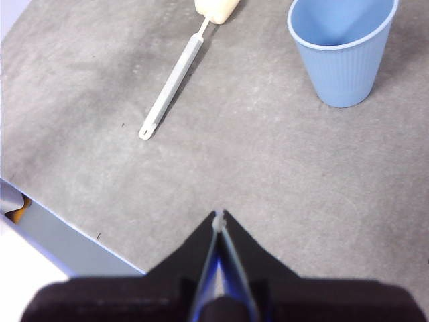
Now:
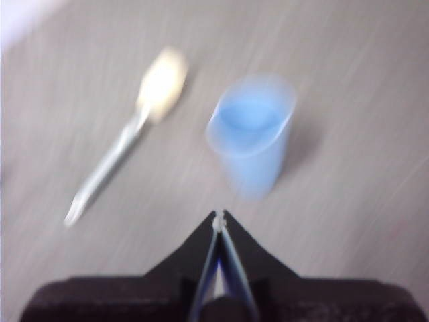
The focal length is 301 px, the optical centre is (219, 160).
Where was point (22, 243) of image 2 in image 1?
[105, 160]
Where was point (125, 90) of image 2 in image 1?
out of view
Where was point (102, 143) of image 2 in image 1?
[165, 54]
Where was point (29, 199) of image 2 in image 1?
[104, 118]
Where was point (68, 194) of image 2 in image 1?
[139, 110]
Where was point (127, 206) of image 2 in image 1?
[199, 121]
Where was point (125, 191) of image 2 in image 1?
[194, 104]
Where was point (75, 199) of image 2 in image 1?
[146, 116]
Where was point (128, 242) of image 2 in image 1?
[203, 157]
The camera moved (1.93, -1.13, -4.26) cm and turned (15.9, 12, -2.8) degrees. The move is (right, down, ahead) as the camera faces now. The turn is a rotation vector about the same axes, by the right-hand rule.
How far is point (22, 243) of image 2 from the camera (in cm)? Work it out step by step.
Same point in image 1: (105, 160)
Lens distortion: small
Without the rotation = (105, 160) rotated by (-15.9, -12, 2.8) degrees = (17, 243)
Shift in x = 17 - 22 = -5 px, too small to triangulate
Depth: about 41.0 cm
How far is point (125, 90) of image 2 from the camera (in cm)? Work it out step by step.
Same point in image 1: out of view, so can't triangulate
Depth: about 59.5 cm
